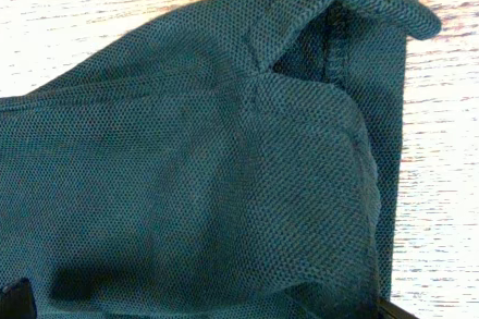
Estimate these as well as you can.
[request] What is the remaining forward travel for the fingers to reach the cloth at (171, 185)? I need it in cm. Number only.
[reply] 1.7
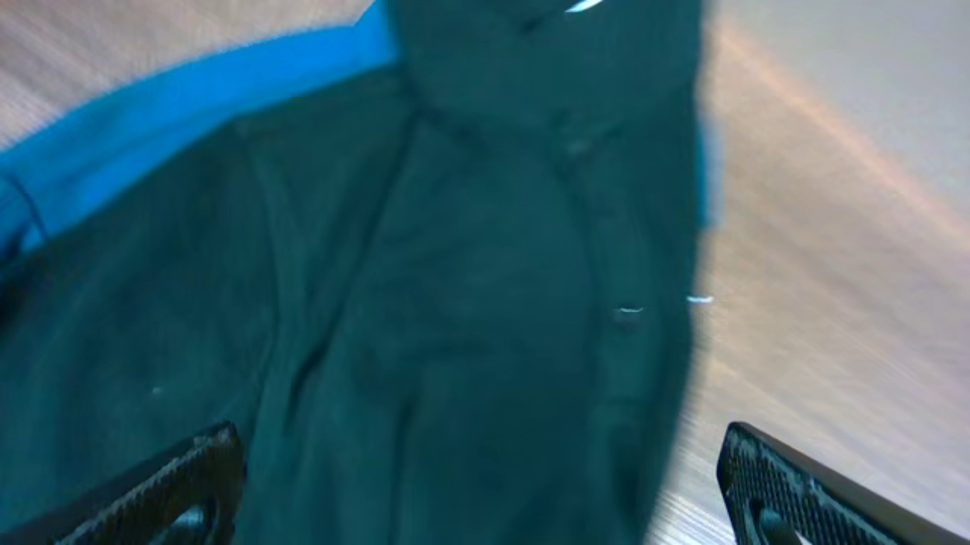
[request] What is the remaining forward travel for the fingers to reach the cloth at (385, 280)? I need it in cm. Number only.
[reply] 11.1
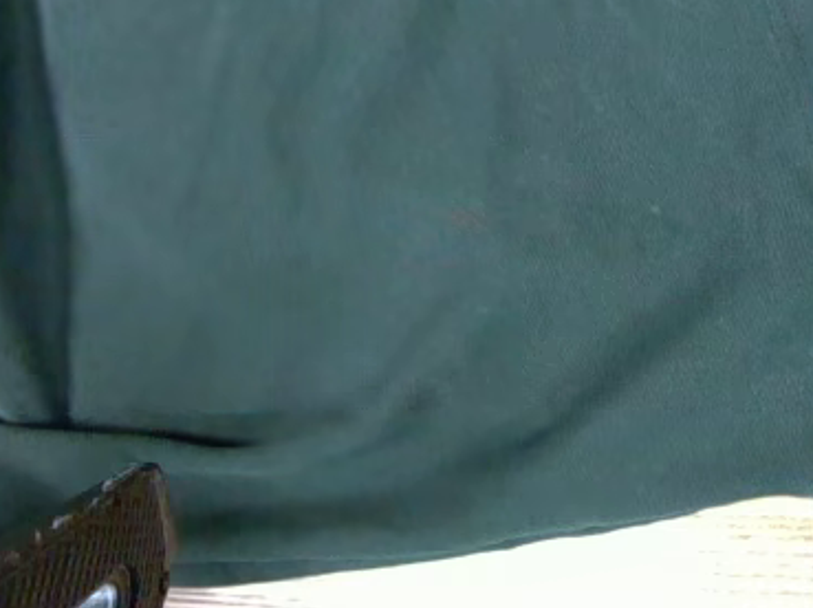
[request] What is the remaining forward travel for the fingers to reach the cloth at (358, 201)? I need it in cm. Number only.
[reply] 18.8
